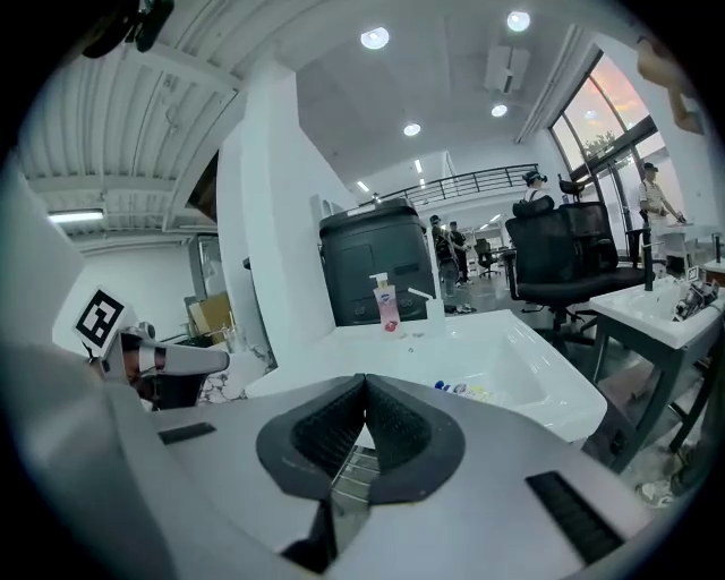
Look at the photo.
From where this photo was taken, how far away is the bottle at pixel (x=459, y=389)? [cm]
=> About 37.9 centimeters
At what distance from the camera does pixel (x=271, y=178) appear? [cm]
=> About 56.0 centimeters
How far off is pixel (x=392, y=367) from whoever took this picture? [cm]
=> About 51.8 centimeters
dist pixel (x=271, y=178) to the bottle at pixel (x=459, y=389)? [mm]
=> About 958 millimeters
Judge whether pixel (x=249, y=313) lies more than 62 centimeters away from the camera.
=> Yes
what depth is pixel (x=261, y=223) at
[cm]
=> About 60.1 centimeters
